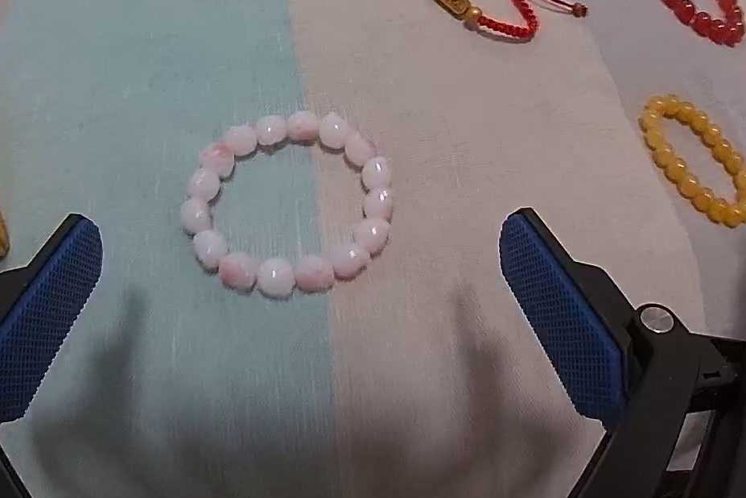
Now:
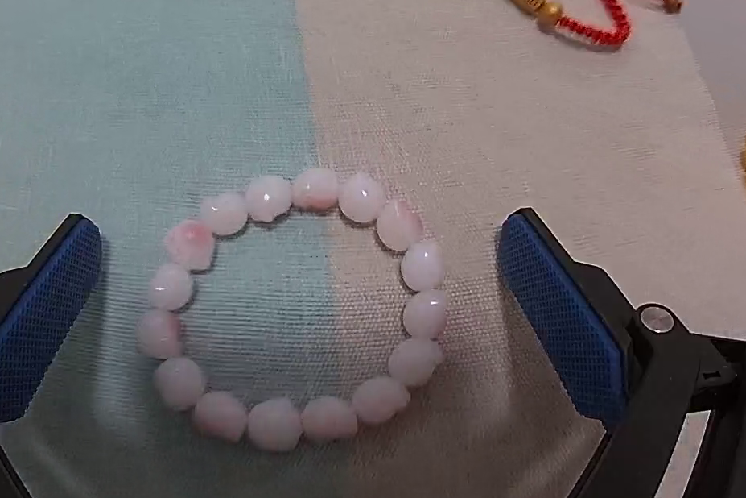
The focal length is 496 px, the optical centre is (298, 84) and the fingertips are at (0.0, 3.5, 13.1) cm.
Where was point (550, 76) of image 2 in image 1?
[474, 58]
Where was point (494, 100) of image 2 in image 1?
[429, 72]
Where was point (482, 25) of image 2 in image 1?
[423, 23]
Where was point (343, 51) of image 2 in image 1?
[322, 38]
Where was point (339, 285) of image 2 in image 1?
[319, 187]
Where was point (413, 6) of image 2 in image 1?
[372, 10]
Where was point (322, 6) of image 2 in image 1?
[308, 10]
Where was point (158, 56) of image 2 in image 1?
[191, 43]
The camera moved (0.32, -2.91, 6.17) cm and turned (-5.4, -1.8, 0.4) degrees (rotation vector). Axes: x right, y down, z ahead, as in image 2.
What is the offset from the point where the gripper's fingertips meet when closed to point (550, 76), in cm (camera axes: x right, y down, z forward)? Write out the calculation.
In image 1: (474, 58)
Lens distortion: large, but it has little effect on this depth
Corrected for the turn = (474, 58) rotated by (5.4, 1.8, -0.4) degrees = (493, 9)
Shift in y = 9 - 76 = -67 px
Pixels from centre = 9 - 84 = -75 px
Depth = (focal length * move down - pixels from centre * move ahead) / shift = (496 * (-2.91) - (-75) * 6.17) / (-67) = (-1443.36 - (-462.75)) / (-67) = -980.61 / (-67) = 14.6 cm
Right of the camera ≈ 8.2 cm
Down from the camera ≈ -0.2 cm
From the fingertips = (right, down, depth) - fingertips = (8.2, -0.2, 14.6) - (0.0, 3.5, 13.1) = (8.2, -3.7, 1.5) cm
If I closed now, would that point be between the fingertips? no
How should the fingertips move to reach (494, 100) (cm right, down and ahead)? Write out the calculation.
In image 1: (429, 72)
Lens distortion: small
Corrected for the turn = (429, 72) rotated by (5.4, 1.8, -0.4) degrees = (447, 24)
Shift in y = 24 - 100 = -76 px
Pixels from centre = 24 - 84 = -60 px
Depth = (focal length * move down - pixels from centre * move ahead) / shift = (496 * (-2.91) - (-60) * 6.17) / (-76) = (-1443.36 - (-370.2)) / (-76) = -1073.16 / (-76) = 14.1 cm
Right of the camera ≈ 5.9 cm
Down from the camera ≈ 0.5 cm
From the fingertips = (right, down, depth) - fingertips = (5.9, 0.5, 14.1) - (0.0, 3.5, 13.1) = (5.9, -3.0, 1.0) cm
If I closed now, would that point be between the fingertips? no
